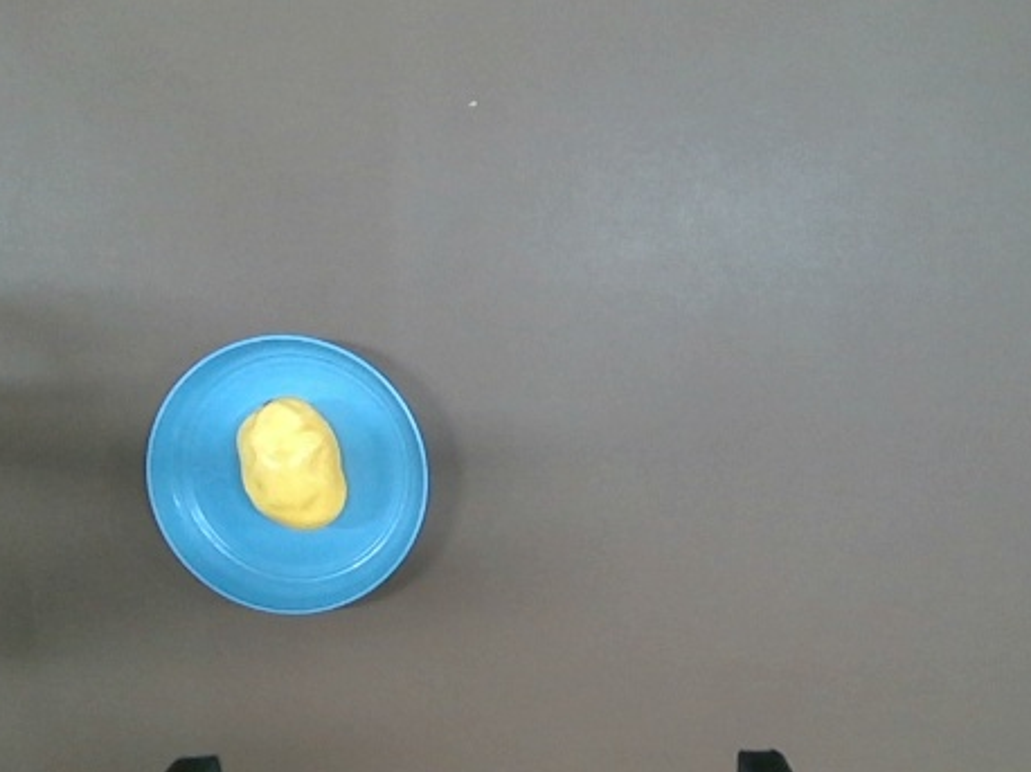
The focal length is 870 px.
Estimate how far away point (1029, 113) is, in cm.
58.3
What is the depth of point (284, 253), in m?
0.60
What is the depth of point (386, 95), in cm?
58.8
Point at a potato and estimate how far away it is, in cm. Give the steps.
Pixel: (289, 464)
Endpoints: (278, 399), (304, 530)
Span in pixels = √((304 - 278)² + (530 - 399)²) = 134 px
Real span ≈ 8.9 cm
Distance from the camera = focal length × real span / span in pixels = 870 × 8.9 / 134 = 57.8 cm
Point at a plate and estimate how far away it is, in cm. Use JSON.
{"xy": [379, 521], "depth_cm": 61.9}
